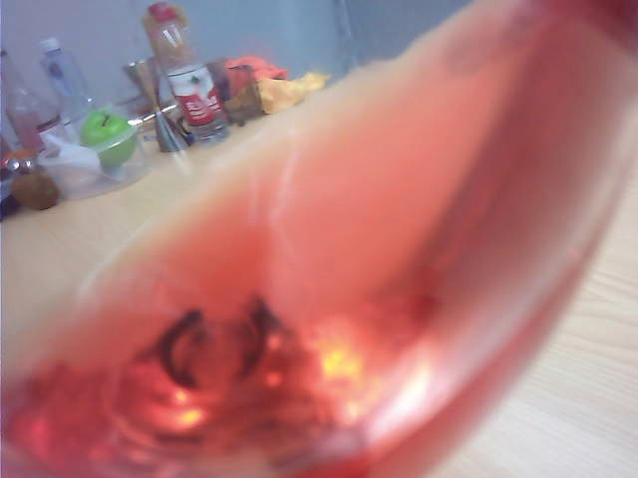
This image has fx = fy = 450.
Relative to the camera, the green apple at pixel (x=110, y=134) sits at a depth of 71.8 cm.
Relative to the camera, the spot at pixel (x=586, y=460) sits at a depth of 20.4 cm.
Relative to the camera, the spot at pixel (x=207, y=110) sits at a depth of 81.7 cm.
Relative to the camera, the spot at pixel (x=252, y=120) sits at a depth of 89.2 cm.
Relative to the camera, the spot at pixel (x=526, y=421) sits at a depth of 22.8 cm.
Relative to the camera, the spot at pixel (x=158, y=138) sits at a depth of 85.5 cm.
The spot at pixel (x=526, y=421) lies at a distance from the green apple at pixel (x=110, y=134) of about 70.6 cm.
